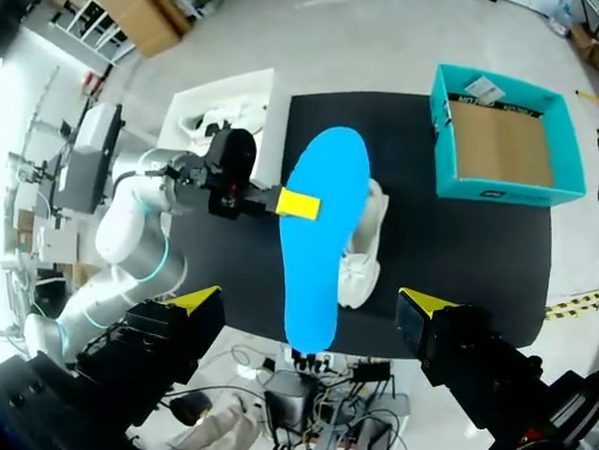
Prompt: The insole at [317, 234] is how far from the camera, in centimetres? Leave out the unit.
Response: 22.7

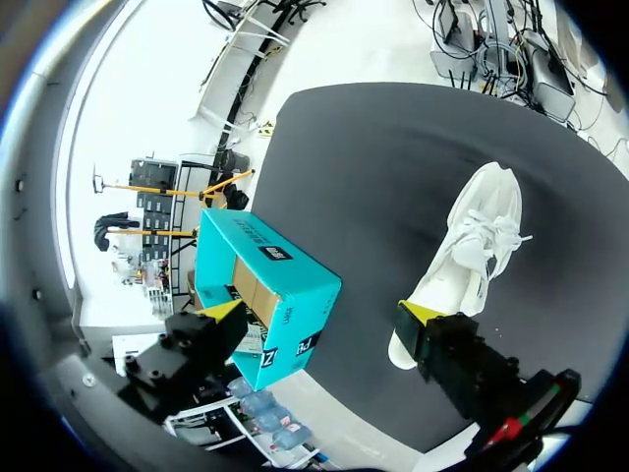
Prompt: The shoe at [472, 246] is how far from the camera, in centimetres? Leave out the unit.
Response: 15.6

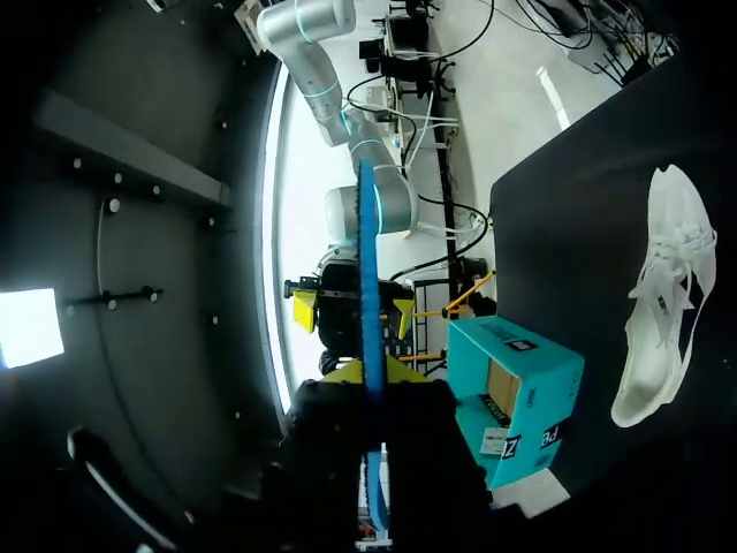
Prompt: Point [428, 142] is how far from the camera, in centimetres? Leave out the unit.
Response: 316.2

